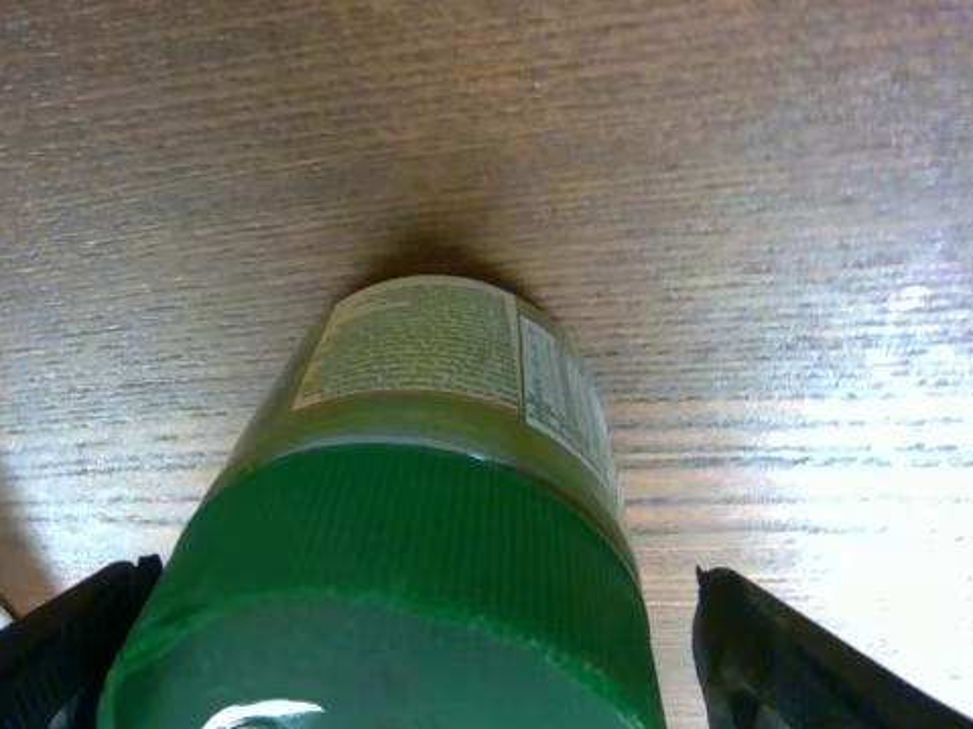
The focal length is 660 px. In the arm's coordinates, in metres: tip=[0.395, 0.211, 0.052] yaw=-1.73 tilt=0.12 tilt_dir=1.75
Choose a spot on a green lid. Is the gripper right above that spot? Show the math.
Green lid: pixel (393, 591)
Spot straight below the gripper: (444, 404)
Gap right in the picture: about 0.001 m
Gap up in the picture: about 0.024 m (measured parallel to the ground, though from here the point appears below the landing spot)
Picture right, in the arm's axes = (cos(yaw), sin(yaw)) = (cos(-1.73), sin(-1.73)) = (-0.159, -0.987)
Picture up, in the arm's axes = (-sin(yaw), cos(yaw)) = (0.987, -0.159)
Move = gap right * picture right + gap up * picture up = 0.001 * (-0.159, -0.987) + 0.024 * (0.987, -0.159) = (0.024, -0.005) m
New position = tip + move = (0.395, 0.211) + (0.024, -0.005) = (0.419, 0.206) m
Distance to move = sqrt(0.024^2 + (-0.005)^2) = 0.025 m
Lined up (within 0.02 m)? 0.025 >= 0.02, so no
